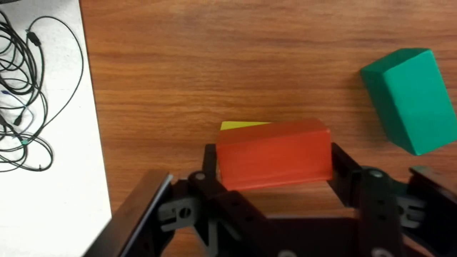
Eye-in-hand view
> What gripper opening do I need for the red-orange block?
0.038 m
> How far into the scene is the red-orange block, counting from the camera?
0.140 m
